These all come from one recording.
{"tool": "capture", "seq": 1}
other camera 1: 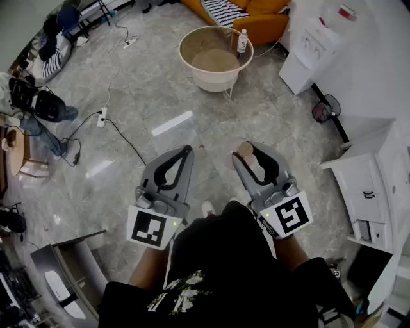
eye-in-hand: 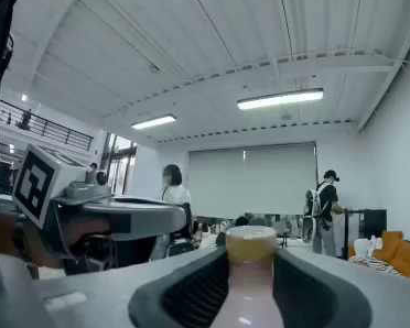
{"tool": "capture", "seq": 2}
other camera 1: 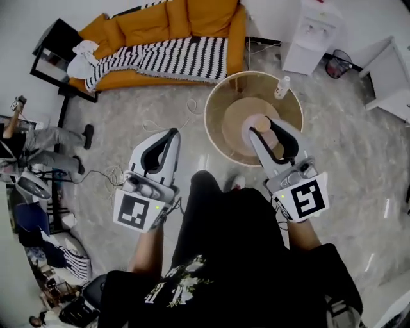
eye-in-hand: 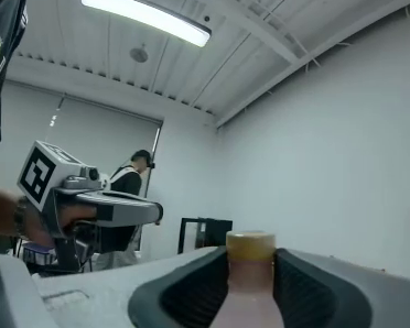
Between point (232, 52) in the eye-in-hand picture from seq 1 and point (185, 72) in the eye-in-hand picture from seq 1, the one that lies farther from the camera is point (185, 72) in the eye-in-hand picture from seq 1.
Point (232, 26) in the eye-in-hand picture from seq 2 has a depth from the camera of 5.2 feet.
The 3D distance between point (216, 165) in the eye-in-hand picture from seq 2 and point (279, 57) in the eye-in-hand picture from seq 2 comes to 7.2 feet.
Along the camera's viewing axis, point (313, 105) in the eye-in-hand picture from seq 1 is 9.0 feet out.
